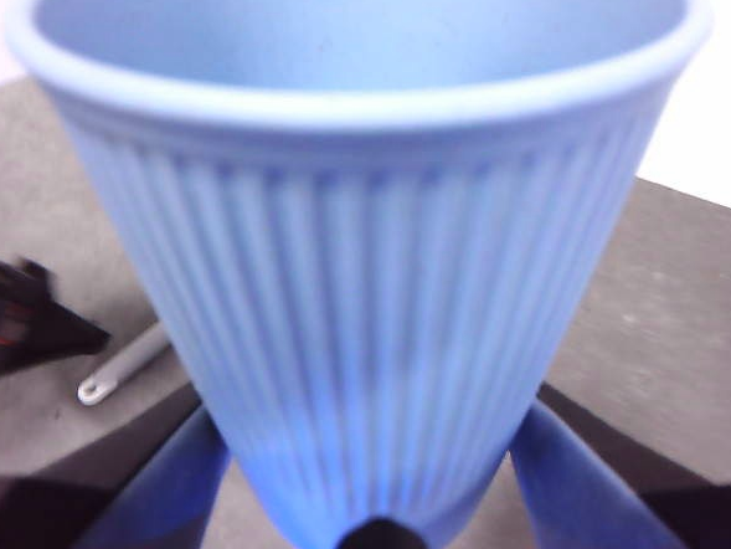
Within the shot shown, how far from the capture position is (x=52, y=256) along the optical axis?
53.7 cm

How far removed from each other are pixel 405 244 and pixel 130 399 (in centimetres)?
42.8

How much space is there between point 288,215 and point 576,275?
3.6cm

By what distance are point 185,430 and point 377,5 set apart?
0.08 meters

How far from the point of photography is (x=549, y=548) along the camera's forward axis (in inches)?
4.06

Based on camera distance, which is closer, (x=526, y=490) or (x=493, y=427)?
(x=493, y=427)

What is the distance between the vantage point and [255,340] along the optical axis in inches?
2.57

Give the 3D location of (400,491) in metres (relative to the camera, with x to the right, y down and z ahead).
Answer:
(0.005, 0.034, 0.087)

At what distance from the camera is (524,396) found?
8.4 cm

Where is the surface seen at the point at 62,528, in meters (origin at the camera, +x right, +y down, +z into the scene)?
(-0.034, 0.029, 0.065)

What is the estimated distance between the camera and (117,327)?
47.9 centimetres

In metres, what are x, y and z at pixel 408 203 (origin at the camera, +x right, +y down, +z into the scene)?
(0.004, -0.006, 0.050)

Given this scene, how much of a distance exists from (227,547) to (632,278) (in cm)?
45.4

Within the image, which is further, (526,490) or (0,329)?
(0,329)

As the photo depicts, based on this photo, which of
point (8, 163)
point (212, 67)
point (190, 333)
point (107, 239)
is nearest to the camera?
point (190, 333)

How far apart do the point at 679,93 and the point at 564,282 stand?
2.257 ft

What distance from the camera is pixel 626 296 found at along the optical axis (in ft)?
1.82

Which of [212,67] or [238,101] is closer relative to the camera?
[238,101]

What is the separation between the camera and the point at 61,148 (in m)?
0.68

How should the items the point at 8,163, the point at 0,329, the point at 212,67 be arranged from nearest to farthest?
the point at 212,67, the point at 0,329, the point at 8,163

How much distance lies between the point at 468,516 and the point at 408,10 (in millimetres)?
98

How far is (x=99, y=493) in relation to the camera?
0.07m

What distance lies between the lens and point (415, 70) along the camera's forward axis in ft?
0.35
